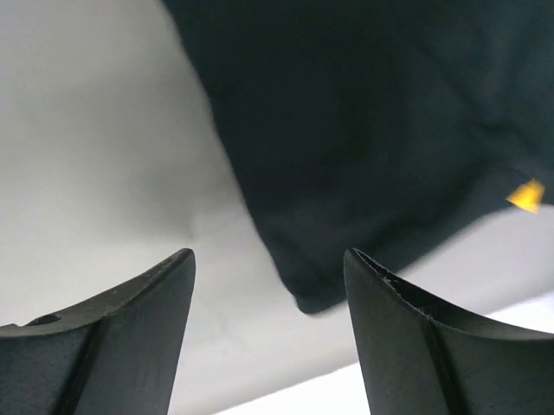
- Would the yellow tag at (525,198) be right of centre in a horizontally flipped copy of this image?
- no
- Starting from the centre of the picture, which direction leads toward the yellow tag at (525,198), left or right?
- right
